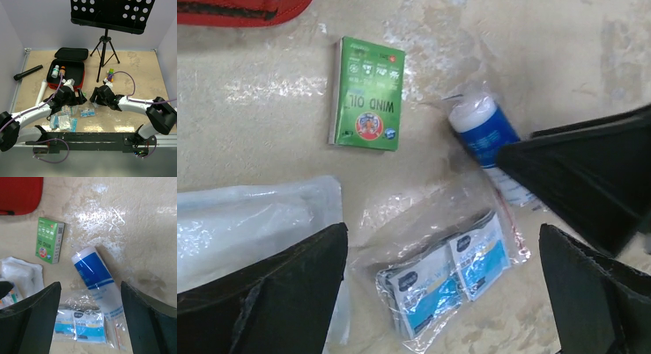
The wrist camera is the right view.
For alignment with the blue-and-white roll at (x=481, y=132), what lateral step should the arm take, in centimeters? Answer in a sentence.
It comes to 2.1cm to the right.
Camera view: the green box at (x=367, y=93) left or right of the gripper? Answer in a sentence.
Pretty sure it's left.
